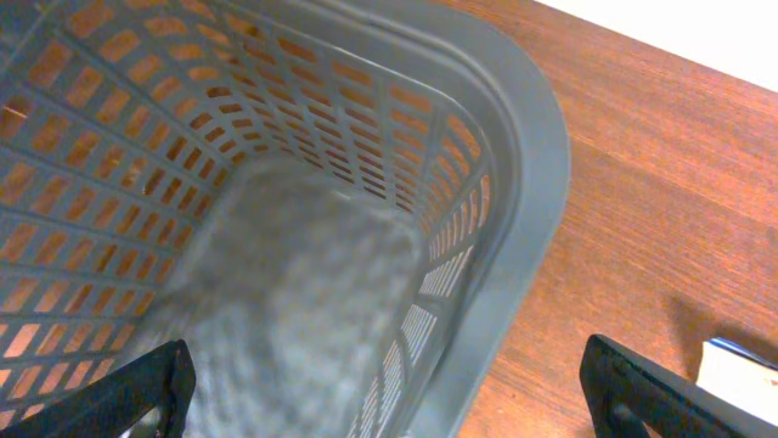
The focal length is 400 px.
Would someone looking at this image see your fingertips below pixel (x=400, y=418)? no
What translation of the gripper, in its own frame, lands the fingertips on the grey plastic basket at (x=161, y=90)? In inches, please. 6.9 to the left, then 1.2 up, then 9.4 forward
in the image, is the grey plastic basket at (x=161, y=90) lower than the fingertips no
